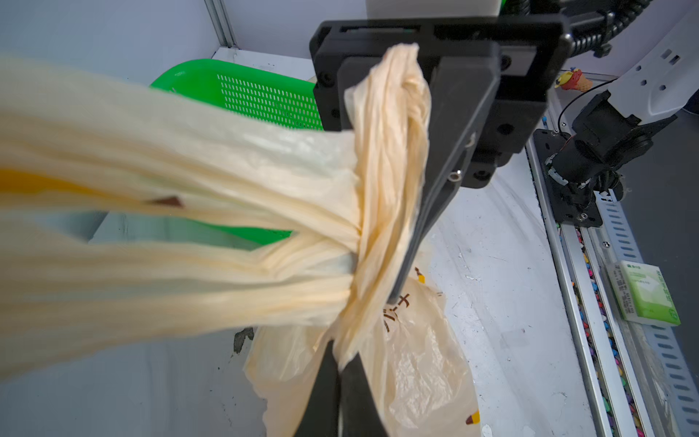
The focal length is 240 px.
Of pixel [414, 234] and pixel [581, 254], the one sitting further away is pixel [581, 254].
Of pixel [226, 418] and pixel [498, 226], the one with the larger depth is pixel [498, 226].
In this photo, of pixel [545, 288] and pixel [142, 386], the more distant one is pixel [545, 288].
distance from pixel [554, 128] to pixel [545, 288] is roughly 34.4 cm
Pixel [554, 128] has a depth from the camera of 51.3 cm.
